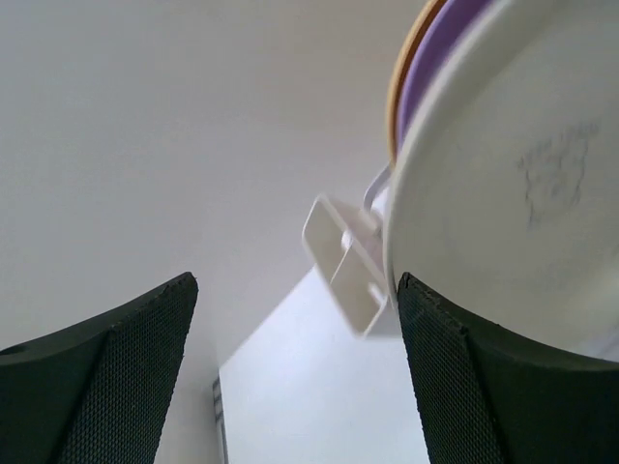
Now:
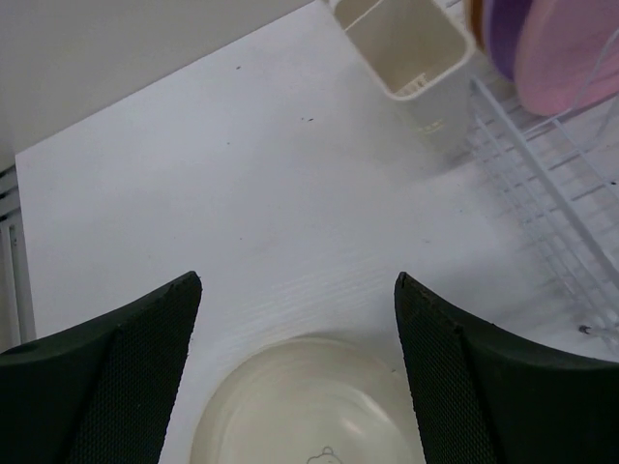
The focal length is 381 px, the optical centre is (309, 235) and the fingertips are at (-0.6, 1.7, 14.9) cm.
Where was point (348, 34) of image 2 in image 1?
[332, 288]
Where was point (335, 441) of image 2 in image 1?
out of view
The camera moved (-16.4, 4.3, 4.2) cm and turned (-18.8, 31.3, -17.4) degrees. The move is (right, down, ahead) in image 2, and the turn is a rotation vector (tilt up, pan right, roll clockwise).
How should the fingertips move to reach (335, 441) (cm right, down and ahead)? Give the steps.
Same point in image 1: out of view, so can't triangulate
Depth ~ 28.0 cm
Right of the camera ~ 1.9 cm
Down from the camera ~ 15.3 cm
From the fingertips = (right, down, depth) - fingertips = (1.9, 15.3, 28.0) - (-0.6, 1.7, 14.9) = (2.5, 13.6, 13.1) cm
Would closing now pinch that exact spot? no
